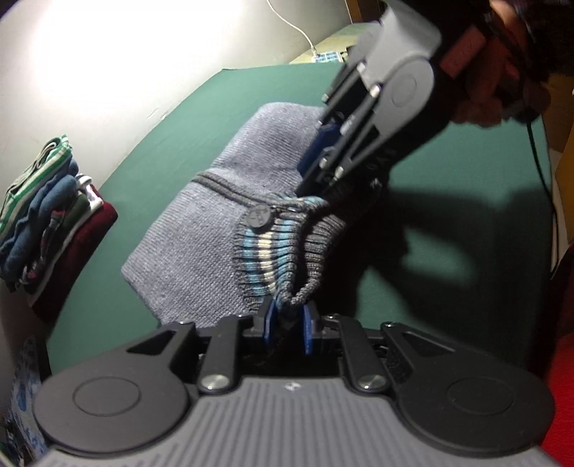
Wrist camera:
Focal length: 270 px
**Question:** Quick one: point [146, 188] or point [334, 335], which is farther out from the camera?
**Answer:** Point [146, 188]

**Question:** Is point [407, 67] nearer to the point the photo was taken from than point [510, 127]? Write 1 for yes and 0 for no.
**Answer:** 1

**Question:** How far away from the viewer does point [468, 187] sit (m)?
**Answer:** 0.206 meters

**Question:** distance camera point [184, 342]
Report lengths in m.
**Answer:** 0.075 meters

